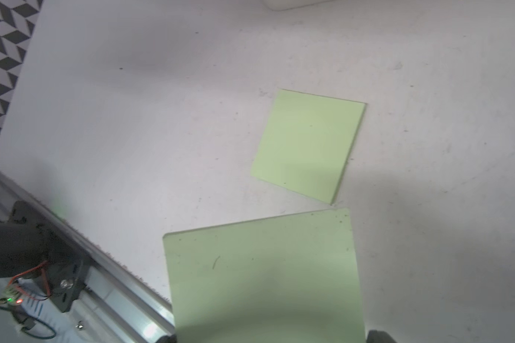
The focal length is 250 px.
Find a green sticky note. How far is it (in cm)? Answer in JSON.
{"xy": [264, 268], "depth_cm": 9.7}
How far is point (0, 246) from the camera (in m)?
0.26
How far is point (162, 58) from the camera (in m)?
0.29
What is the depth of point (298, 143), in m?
0.20
